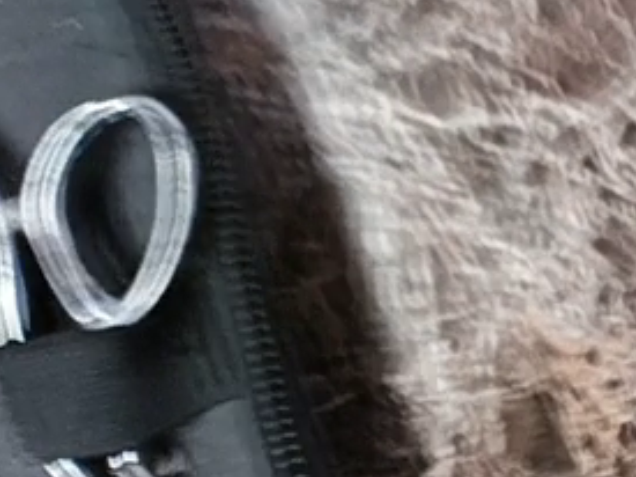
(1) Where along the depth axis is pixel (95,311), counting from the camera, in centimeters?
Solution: around 10.0 cm
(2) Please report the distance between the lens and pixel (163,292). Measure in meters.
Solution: around 0.099 m
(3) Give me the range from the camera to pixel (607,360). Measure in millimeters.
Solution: around 96 mm
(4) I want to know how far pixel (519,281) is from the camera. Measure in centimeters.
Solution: around 9.9 cm
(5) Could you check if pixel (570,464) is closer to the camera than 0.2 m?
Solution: yes
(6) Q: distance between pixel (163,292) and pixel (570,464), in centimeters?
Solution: around 5.8 cm
